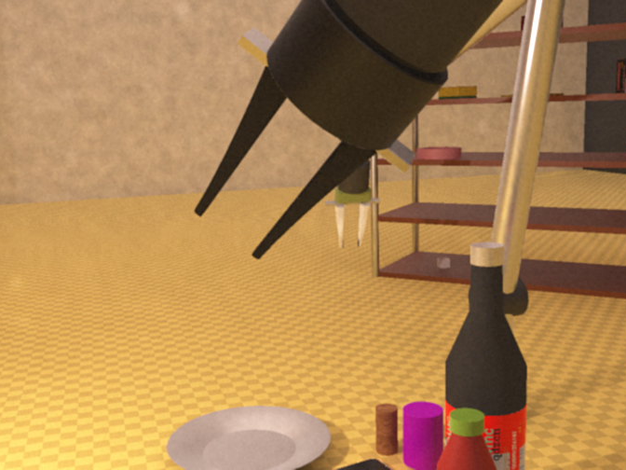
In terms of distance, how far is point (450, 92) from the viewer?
187.1 centimetres

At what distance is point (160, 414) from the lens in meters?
1.072

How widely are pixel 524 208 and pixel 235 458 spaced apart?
481mm

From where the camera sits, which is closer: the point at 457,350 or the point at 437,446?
the point at 457,350

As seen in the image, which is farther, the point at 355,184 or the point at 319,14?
the point at 355,184

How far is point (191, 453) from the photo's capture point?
926 millimetres

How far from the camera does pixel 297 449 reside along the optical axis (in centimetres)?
94.1

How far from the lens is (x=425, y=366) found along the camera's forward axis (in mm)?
1238

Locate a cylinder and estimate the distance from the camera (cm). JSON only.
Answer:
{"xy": [422, 435], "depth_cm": 87.8}

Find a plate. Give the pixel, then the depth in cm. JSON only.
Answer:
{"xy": [249, 439], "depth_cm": 97.3}

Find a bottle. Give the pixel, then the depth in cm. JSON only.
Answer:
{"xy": [489, 364], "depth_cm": 67.2}

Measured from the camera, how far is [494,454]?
681 mm

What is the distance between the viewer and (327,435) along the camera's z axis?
946mm

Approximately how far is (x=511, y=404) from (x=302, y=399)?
486 mm

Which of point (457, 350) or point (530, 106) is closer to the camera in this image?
point (457, 350)

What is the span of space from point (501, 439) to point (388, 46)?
46.4cm

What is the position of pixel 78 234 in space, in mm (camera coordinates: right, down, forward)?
(-850, -2, 2686)

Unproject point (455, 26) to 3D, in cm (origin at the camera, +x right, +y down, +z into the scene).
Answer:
(6.3, -9.2, 32.7)

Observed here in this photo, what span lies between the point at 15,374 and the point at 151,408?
12.30 inches

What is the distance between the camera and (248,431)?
0.999 metres
